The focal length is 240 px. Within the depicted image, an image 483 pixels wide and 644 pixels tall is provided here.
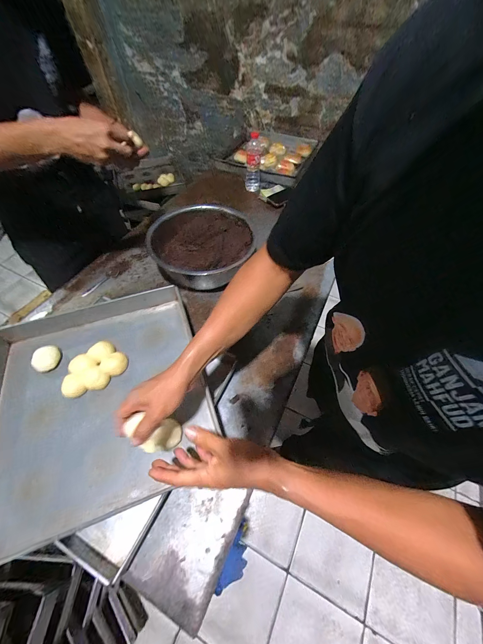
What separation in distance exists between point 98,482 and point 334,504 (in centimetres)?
43.5

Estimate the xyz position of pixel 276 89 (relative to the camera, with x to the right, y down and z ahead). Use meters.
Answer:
(0.190, -1.246, 1.280)

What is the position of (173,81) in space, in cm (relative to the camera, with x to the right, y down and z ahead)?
(-43.1, -152.7, 151.7)

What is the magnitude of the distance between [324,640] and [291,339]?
110.6cm

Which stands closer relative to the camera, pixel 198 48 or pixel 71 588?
pixel 71 588

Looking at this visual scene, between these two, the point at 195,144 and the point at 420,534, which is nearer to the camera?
the point at 420,534

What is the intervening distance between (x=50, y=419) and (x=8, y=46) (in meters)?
0.934

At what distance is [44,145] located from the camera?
1.656 feet

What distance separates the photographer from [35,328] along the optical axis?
0.611 metres

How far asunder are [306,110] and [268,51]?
1.091ft

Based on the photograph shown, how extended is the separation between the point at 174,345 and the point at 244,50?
1.516 m

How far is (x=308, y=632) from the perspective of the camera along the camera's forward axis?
2.823ft

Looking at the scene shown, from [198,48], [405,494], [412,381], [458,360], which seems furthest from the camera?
[198,48]

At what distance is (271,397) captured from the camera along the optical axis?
61.0 centimetres

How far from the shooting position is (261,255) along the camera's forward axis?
1.244 feet

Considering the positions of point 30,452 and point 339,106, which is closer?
point 30,452

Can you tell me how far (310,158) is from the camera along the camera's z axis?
4.260 feet

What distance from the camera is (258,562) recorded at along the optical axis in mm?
949

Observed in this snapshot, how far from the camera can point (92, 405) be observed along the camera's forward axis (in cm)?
53.4

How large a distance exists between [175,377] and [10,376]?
0.479 meters

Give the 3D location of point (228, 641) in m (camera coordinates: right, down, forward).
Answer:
(-0.048, 1.135, 0.847)

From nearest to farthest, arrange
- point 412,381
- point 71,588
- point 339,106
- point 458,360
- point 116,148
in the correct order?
point 458,360, point 412,381, point 116,148, point 71,588, point 339,106

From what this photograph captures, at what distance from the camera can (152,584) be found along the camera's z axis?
41.6cm
